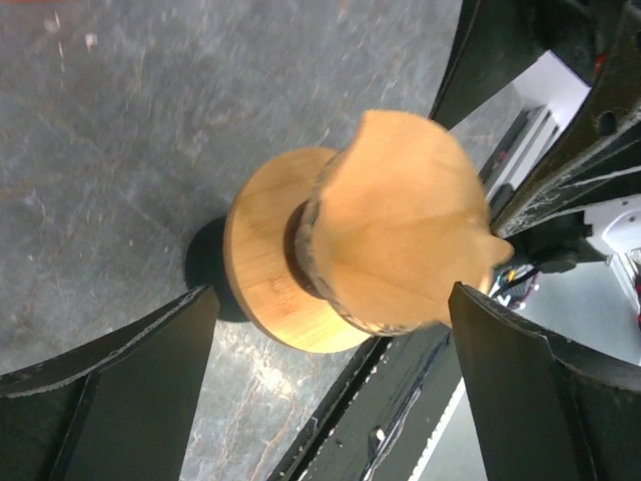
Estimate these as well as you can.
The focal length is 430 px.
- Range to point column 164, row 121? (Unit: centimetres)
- 35.5 cm
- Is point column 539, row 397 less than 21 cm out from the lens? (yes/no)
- yes
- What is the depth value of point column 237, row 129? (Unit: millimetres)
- 390 mm
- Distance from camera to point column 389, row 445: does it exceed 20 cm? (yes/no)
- yes
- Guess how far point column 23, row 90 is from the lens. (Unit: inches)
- 11.9 in
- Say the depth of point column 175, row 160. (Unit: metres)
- 0.356 m
